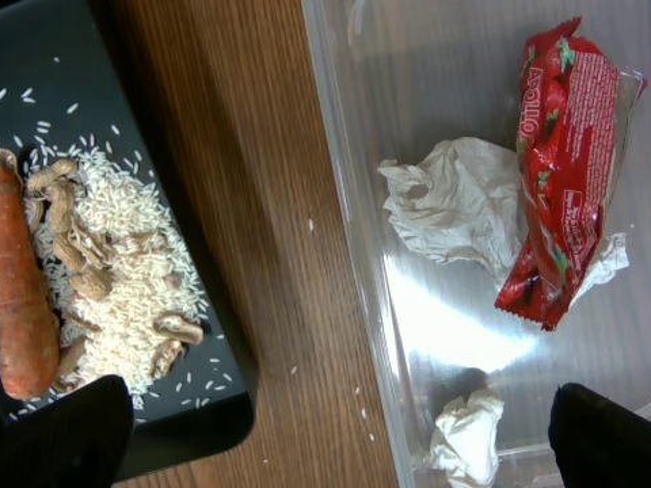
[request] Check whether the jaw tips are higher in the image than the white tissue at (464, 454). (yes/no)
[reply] yes
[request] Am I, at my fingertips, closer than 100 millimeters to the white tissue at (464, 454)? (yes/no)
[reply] no
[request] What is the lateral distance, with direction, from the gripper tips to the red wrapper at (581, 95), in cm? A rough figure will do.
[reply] right 11 centimeters
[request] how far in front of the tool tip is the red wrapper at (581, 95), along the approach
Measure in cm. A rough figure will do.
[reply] 13 centimeters
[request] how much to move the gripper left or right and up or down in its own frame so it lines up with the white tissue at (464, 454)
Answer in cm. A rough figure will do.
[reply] right 7 centimeters; down 14 centimeters
